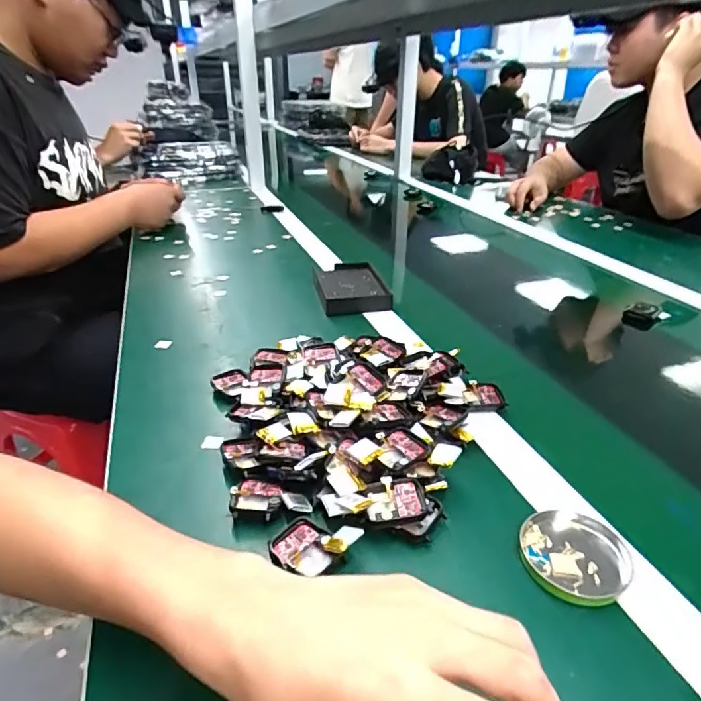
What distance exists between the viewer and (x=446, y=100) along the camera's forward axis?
202.7cm

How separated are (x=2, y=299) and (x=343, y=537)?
2.721 ft

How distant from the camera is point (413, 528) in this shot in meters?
0.339

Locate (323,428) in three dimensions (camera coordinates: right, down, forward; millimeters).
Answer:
(-22, 63, 404)

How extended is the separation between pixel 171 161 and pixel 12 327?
671 millimetres

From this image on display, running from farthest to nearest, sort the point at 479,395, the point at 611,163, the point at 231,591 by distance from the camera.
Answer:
the point at 611,163 > the point at 479,395 > the point at 231,591

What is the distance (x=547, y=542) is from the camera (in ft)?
1.104

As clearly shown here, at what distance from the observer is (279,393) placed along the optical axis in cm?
46.2

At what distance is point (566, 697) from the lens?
9.88 inches

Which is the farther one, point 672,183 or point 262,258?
point 672,183

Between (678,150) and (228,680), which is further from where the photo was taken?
(678,150)

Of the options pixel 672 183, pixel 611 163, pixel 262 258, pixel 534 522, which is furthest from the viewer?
pixel 611 163

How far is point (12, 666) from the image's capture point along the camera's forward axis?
920mm

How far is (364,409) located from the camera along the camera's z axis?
16.20 inches

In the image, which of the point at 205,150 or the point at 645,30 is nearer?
the point at 645,30

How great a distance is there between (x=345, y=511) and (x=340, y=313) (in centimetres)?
35.1

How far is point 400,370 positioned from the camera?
1.559 feet

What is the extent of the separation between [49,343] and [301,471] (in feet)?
2.399

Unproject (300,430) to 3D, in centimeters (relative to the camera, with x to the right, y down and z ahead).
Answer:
(-4.1, 6.6, 40.8)

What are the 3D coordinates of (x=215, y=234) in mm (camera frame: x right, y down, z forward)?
(-262, -226, 964)

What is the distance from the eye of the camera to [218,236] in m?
0.954

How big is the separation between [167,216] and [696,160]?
99.7 cm

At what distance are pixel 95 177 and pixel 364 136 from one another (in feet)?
4.197
